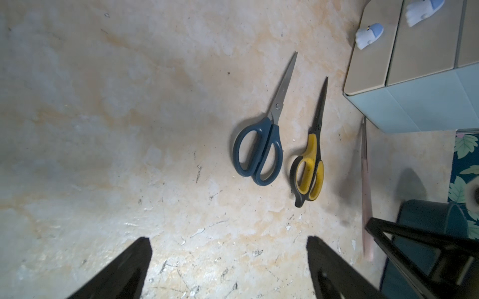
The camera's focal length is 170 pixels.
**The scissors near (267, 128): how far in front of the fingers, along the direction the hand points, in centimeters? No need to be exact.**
about 12cm

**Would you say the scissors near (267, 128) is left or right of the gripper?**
right

